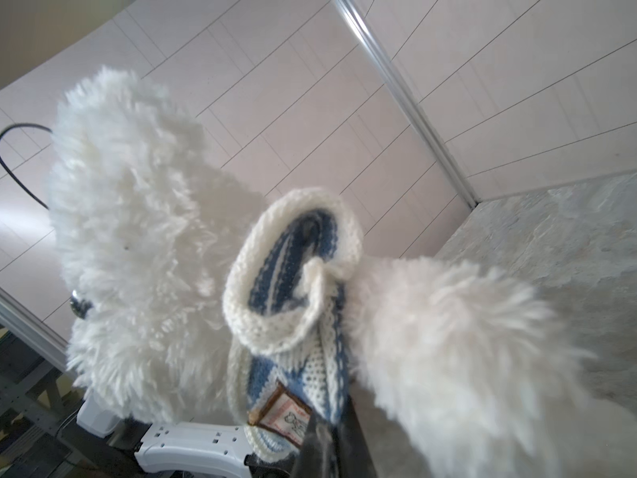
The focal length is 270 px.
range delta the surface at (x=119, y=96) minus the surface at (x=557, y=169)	-49.6 cm
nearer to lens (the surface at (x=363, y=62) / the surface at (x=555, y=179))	The surface at (x=555, y=179)
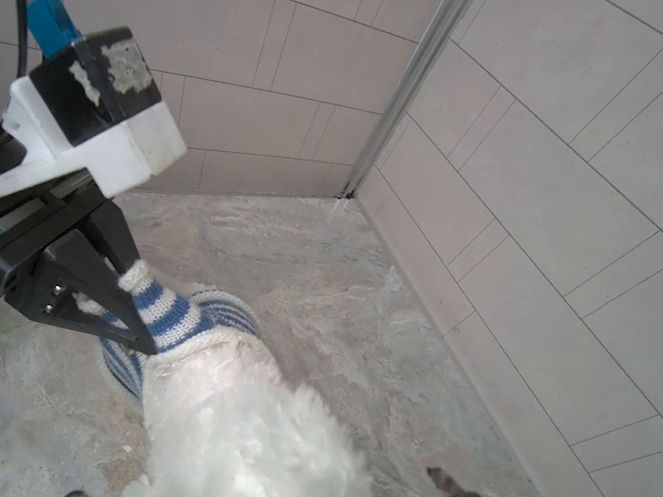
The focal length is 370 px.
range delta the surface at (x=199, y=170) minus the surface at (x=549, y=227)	10.5 cm
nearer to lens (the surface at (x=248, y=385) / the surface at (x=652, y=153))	The surface at (x=248, y=385)
